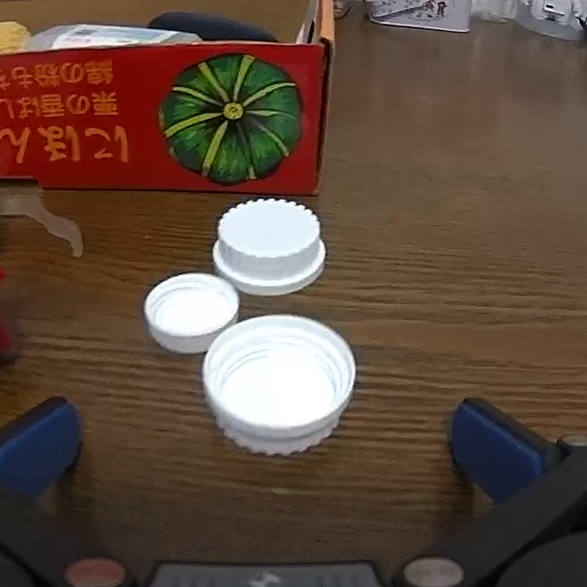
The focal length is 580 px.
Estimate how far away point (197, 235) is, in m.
0.231
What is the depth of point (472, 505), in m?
0.136
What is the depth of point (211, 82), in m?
0.222
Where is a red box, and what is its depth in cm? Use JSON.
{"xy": [65, 116], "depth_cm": 23.4}
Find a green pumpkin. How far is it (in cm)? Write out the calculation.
Pixel: (228, 116)
Opposite edges: (172, 87), (294, 150)
Span in the image = √((294 − 172)² + (150 − 87)²) = 137 px
Physical span ≈ 5.7 cm
Distance from the camera = focal length × physical span / span in the image = 580 × 5.7 / 137 = 24.1 cm
